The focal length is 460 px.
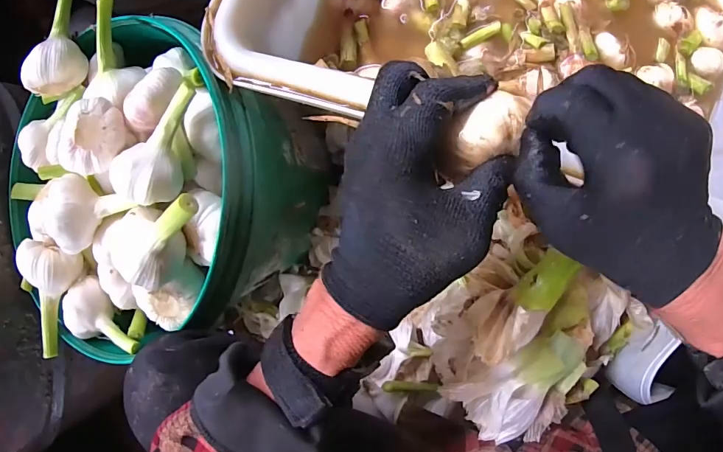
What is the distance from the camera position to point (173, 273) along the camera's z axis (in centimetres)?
33.8

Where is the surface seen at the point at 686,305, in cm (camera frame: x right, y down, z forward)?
(15.1, 3.8, 17.2)

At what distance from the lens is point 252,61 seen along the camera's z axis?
323mm

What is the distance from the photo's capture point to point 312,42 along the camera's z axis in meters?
0.452

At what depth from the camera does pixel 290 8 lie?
1.275 ft

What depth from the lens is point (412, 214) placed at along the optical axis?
0.643ft

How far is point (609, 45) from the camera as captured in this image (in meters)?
0.378

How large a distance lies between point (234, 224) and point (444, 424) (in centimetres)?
25.1

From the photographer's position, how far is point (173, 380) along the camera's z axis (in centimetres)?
27.5

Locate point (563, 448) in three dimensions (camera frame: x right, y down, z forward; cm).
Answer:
(16.5, 19.5, 33.0)

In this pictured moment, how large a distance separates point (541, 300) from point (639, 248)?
0.185 metres

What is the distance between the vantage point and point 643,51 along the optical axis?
1.224ft

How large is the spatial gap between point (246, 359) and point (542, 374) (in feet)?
0.749

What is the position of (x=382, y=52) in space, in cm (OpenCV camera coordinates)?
(1.5, -17.5, 43.6)

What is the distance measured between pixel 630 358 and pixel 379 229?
0.367 meters

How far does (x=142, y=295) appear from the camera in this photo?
35.6cm
